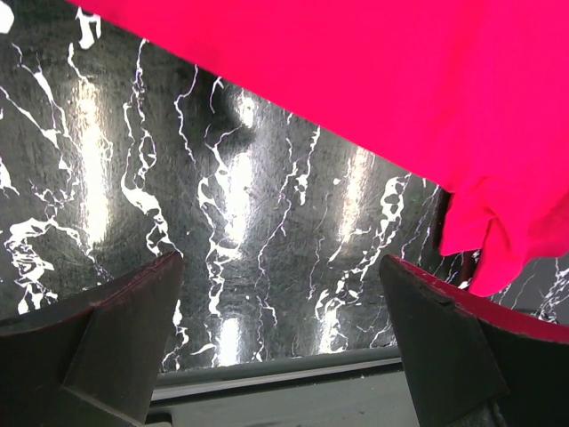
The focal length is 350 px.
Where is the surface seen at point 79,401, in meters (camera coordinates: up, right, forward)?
(-0.041, -0.046, 0.076)

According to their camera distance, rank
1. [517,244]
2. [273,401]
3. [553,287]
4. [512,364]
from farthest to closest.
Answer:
[553,287] → [273,401] → [517,244] → [512,364]

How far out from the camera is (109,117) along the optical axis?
0.232 metres

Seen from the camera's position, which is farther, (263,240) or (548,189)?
(548,189)

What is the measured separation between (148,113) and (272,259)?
6.14 inches

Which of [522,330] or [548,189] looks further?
[548,189]

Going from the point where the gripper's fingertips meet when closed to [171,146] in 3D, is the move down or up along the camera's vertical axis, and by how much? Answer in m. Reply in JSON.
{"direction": "up", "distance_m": 0.070}

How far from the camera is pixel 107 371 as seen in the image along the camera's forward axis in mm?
87

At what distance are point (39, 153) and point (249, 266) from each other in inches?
6.94

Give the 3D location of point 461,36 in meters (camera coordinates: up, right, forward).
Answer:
(0.144, 0.141, 0.275)

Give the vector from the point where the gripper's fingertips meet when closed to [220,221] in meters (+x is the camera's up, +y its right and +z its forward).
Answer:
(0.016, -0.052, 0.134)

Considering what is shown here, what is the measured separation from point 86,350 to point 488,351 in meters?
0.088

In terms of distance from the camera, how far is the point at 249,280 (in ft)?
1.030

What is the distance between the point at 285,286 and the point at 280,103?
0.544 ft

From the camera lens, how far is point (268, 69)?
0.246 metres

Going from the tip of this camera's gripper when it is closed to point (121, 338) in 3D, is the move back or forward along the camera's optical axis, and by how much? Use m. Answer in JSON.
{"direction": "back", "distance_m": 0.055}

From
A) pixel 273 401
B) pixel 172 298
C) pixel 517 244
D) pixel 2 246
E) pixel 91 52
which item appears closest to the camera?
pixel 172 298

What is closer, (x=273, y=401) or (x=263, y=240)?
(x=263, y=240)

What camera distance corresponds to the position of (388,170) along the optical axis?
310 millimetres

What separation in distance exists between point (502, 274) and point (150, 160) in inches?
14.84

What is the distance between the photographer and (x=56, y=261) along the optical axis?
10.18 inches

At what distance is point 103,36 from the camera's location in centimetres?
21.3

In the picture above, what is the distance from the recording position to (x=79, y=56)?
0.214m

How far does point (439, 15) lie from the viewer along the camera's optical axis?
0.865ft

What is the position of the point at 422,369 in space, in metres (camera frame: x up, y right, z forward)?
(-0.047, 0.043, 0.107)

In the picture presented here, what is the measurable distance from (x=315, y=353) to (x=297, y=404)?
0.239ft

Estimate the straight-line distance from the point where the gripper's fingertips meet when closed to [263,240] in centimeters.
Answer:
15.4
